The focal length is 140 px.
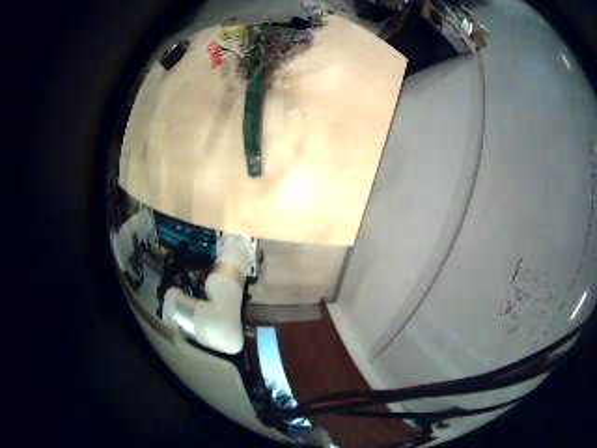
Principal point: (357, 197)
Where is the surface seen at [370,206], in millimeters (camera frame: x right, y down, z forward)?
(105, 77, 1206)

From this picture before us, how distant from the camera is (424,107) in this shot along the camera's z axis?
33.68 inches

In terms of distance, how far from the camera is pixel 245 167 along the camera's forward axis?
0.916 ft

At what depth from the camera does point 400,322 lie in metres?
0.677

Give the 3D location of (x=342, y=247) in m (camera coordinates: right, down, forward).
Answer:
(-0.155, 0.485, 1.308)

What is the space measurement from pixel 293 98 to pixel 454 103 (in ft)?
2.959

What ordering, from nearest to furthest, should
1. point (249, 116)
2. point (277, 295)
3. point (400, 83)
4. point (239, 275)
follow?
point (249, 116)
point (239, 275)
point (400, 83)
point (277, 295)

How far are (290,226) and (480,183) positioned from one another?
77.7 centimetres

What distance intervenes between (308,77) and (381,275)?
1125 millimetres

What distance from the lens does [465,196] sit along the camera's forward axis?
565 millimetres

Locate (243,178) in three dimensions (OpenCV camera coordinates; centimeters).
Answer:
(-28.4, -4.7, 28.3)

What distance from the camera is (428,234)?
0.701 meters

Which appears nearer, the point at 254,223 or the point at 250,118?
the point at 250,118

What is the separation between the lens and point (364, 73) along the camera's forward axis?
34.4 centimetres

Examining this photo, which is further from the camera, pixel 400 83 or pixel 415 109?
pixel 415 109

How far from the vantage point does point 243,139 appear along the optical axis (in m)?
0.243

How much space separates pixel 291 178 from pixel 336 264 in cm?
123.0

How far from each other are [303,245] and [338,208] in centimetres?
91.2

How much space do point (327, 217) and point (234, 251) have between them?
11.49 inches

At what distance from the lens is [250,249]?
0.351 m

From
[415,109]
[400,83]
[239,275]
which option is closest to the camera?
[239,275]

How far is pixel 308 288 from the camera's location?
1.263 m

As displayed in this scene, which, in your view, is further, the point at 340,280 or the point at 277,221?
the point at 340,280
